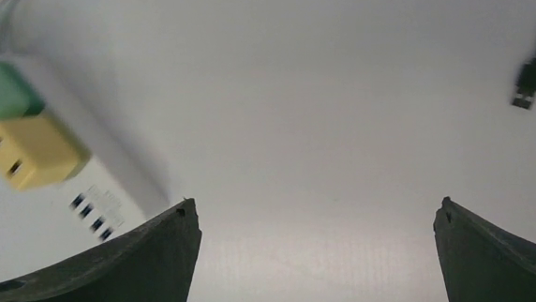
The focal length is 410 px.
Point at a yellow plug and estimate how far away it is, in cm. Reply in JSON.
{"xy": [30, 148], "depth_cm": 23.9}
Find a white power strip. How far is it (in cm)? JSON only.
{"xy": [112, 198], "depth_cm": 27.8}
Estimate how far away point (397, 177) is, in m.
0.267
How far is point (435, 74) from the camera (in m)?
0.252
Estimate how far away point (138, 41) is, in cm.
28.8
